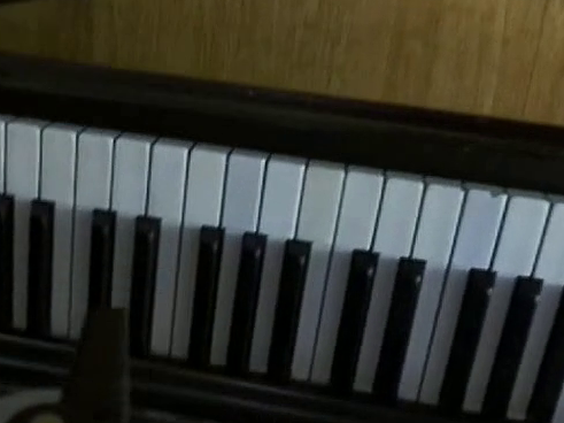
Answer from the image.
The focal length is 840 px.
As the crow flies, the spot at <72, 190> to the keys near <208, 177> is 88 mm.
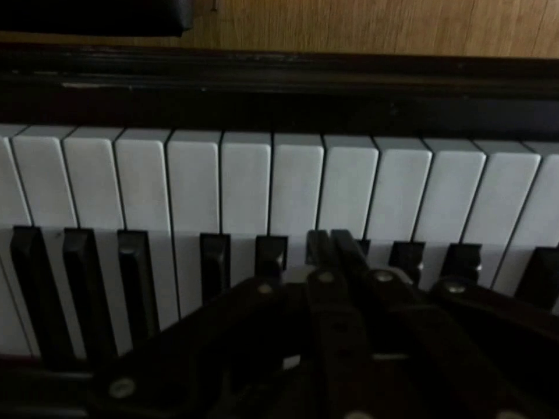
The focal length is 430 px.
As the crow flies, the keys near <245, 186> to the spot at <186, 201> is 29 mm.
